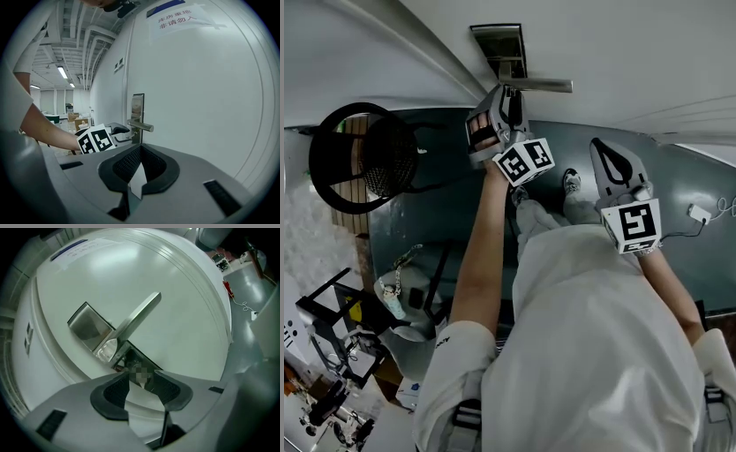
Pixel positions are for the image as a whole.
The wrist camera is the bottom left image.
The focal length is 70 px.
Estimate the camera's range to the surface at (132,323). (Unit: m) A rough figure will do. Roughly 0.09 m from the viewpoint.
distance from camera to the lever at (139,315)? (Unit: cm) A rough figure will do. Its depth is about 9 cm.
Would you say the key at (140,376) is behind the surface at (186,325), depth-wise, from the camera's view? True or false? false
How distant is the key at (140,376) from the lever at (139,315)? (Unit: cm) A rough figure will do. I get 13 cm.
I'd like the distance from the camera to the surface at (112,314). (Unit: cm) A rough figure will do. It's roughly 14 cm from the lens.
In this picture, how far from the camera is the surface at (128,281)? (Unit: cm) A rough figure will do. It's 15 cm away.
